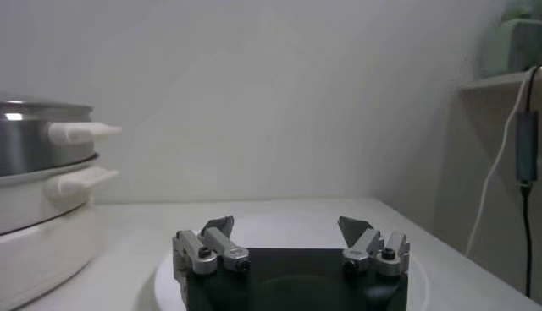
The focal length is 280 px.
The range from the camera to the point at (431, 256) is 41.2 centimetres.
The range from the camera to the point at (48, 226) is 32.0 centimetres.
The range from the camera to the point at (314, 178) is 70.0 centimetres.
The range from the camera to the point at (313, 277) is 13.7 centimetres.
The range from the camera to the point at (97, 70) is 61.5 centimetres.
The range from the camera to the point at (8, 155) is 27.9 centimetres.
